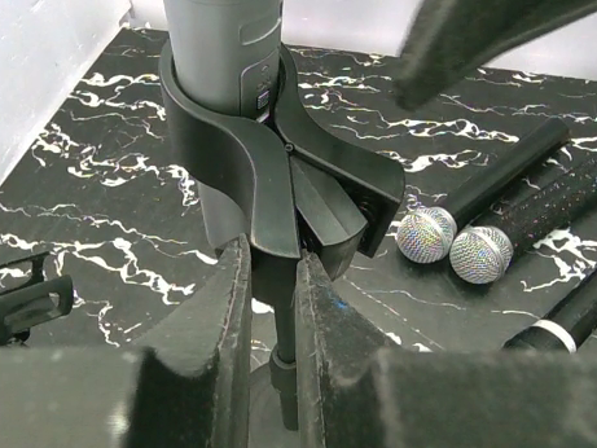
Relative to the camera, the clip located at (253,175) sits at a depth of 14.5 centimetres.
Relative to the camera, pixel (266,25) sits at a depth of 13.5 centimetres.
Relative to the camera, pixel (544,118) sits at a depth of 59.2 centimetres.
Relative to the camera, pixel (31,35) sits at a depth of 59.5 centimetres.
